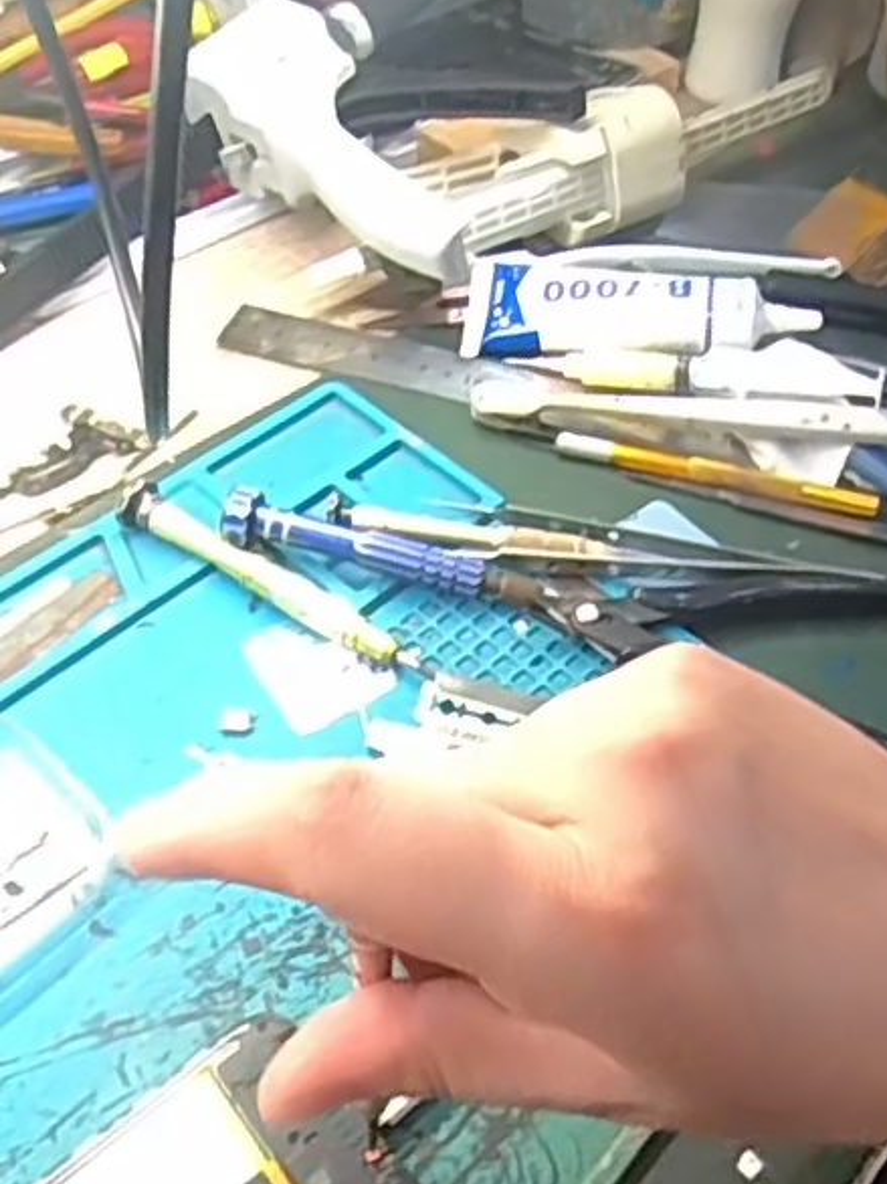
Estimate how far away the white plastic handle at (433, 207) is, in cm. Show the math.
Edge pixels: (187, 79), (682, 195)
Physical size ≈ 21.5 cm
Size in pixels = √((682 − 187)² + (195 − 79)²) = 508 px
Focal length ≈ 1130 px
Depth = focal length × physical size / size in pixels = 1130 × 21.5 / 508 = 47.8 cm
